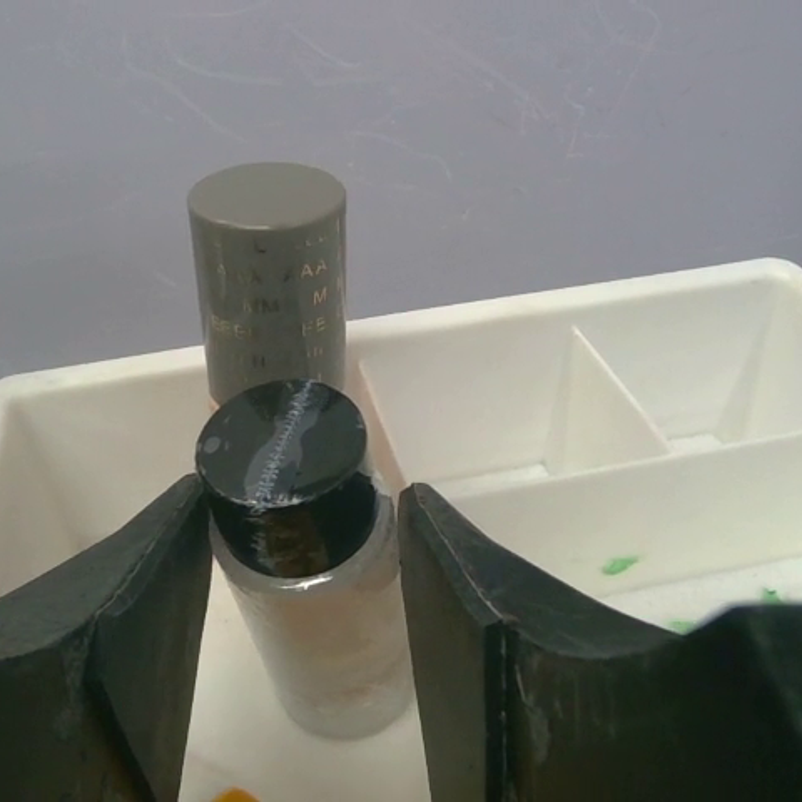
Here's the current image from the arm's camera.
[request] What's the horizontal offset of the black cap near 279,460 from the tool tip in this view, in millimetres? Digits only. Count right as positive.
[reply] -3
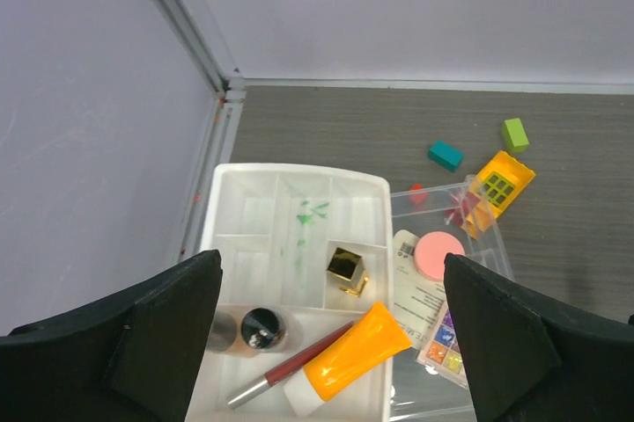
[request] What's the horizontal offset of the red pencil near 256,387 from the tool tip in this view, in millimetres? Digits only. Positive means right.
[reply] -71
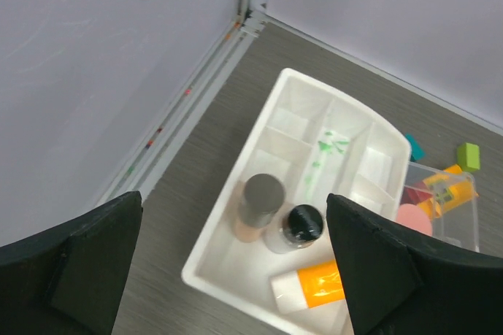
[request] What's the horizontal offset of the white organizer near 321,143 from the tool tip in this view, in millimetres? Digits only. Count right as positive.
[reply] 101
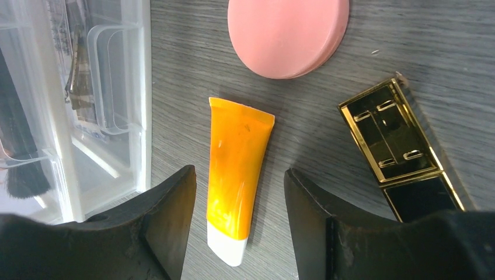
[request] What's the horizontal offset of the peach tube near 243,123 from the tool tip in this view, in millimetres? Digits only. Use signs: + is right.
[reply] 2
